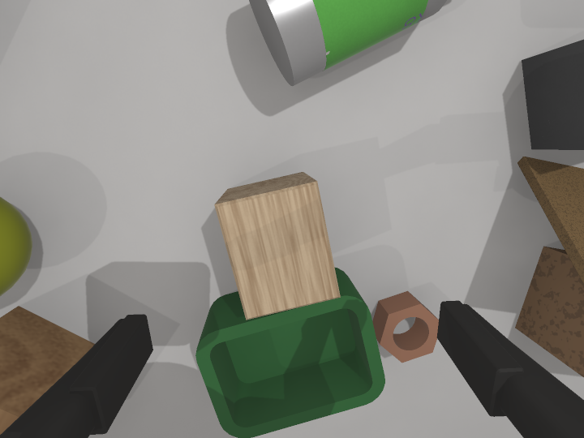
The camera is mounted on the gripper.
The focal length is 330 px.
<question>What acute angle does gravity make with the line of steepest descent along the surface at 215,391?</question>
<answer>90 deg</answer>
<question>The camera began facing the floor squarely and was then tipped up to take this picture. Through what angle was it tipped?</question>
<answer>13 deg</answer>
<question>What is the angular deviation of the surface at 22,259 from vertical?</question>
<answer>5 deg</answer>
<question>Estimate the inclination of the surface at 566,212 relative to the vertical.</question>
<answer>39 deg</answer>
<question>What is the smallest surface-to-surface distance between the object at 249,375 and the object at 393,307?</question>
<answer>0.5 cm</answer>
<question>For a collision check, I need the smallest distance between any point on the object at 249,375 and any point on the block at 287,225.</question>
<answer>0.6 cm</answer>
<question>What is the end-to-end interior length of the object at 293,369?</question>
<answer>7.2 cm</answer>
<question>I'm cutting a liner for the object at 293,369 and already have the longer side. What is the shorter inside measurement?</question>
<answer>4.9 cm</answer>
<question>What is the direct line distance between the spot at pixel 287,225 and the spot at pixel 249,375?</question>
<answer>11.2 cm</answer>
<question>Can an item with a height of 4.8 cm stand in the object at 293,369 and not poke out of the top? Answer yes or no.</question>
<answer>No</answer>
